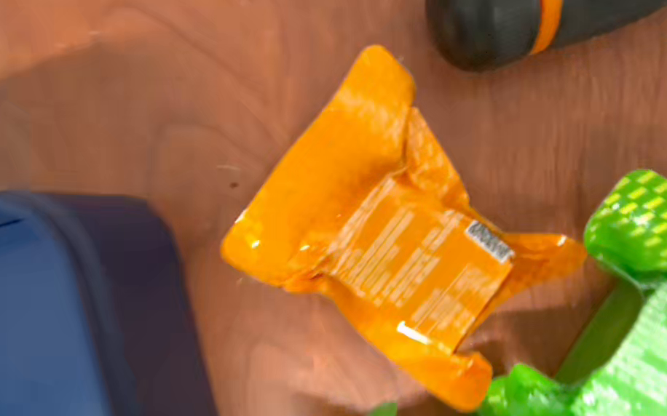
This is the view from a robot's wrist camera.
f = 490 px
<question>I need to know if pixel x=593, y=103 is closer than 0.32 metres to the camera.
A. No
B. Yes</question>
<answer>B.</answer>
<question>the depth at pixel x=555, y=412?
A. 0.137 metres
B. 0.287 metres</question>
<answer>A.</answer>
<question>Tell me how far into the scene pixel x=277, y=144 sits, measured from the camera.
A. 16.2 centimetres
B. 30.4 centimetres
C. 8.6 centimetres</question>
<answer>A.</answer>
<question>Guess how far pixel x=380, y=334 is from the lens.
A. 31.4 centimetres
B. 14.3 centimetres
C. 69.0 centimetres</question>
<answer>B.</answer>
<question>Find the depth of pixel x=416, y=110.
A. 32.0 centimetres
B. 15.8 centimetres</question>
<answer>B.</answer>
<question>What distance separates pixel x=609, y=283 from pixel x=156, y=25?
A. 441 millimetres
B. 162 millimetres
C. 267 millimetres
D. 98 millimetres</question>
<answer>B.</answer>
